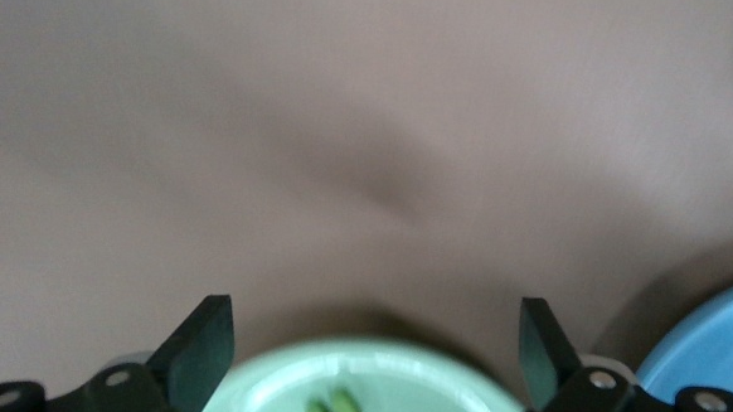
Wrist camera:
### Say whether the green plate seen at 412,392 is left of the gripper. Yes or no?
No.

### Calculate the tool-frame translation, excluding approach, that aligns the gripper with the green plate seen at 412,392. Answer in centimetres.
Shift 1.3 cm to the right and 6.5 cm down.

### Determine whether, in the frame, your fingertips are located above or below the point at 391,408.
The fingertips appear above the point at 391,408 in the frame.

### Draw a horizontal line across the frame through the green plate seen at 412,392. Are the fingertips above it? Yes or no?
Yes.

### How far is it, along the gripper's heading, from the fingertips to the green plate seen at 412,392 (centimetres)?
6.5 cm ahead.

